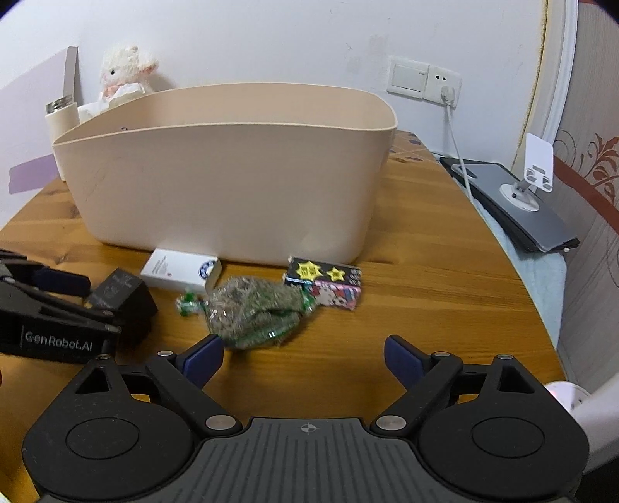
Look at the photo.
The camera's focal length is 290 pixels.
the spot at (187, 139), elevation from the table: 112 millimeters
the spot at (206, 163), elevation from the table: 95 millimeters
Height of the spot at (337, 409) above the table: 0 millimeters
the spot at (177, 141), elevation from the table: 111 millimeters
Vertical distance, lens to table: 161 millimeters
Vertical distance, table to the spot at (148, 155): 102 millimeters
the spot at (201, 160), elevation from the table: 97 millimeters
